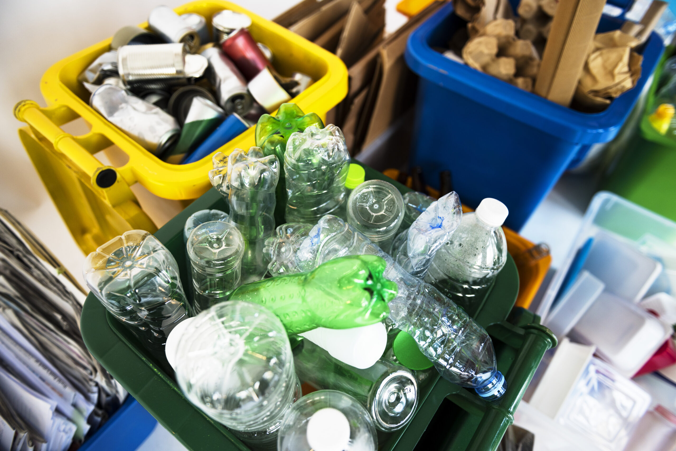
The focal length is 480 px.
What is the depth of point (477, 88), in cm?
89.5
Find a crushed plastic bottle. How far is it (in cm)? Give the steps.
Location: (415, 310)
Edge pixels: (314, 227), (504, 387)
Size in pixels = √((504 − 314)² + (387 − 227)²) = 248 px
True size ≈ 28.9 cm
Distance = focal length × true size ÷ size in pixels = 480 × 28.9 ÷ 248 = 55.9 cm
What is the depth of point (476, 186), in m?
1.123
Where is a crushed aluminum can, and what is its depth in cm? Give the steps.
Location: (158, 65)
Edge pixels: (117, 66), (207, 65)
Size in pixels = √((207 − 117)² + (66 − 65)²) = 90 px
True size ≈ 14.6 cm
Distance = focal length × true size ÷ size in pixels = 480 × 14.6 ÷ 90 = 77.9 cm
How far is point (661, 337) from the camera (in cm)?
100.2
